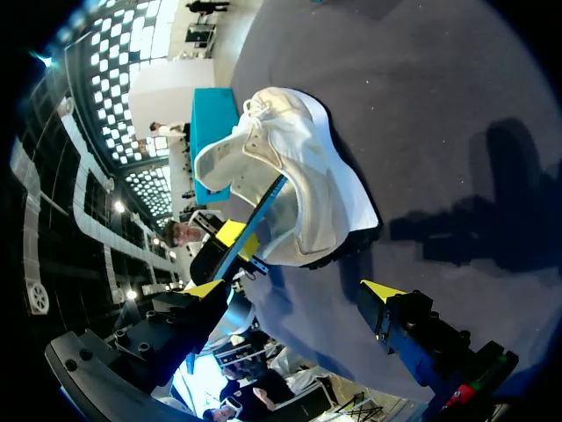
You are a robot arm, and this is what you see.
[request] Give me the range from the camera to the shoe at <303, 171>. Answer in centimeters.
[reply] around 16.2 cm
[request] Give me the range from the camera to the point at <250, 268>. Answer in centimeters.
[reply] around 26.1 cm
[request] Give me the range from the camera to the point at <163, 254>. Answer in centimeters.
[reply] around 565.5 cm
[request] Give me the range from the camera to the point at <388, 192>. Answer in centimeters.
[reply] around 17.0 cm
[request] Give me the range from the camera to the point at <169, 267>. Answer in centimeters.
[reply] around 570.5 cm
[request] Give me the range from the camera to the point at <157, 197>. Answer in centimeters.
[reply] around 564.2 cm
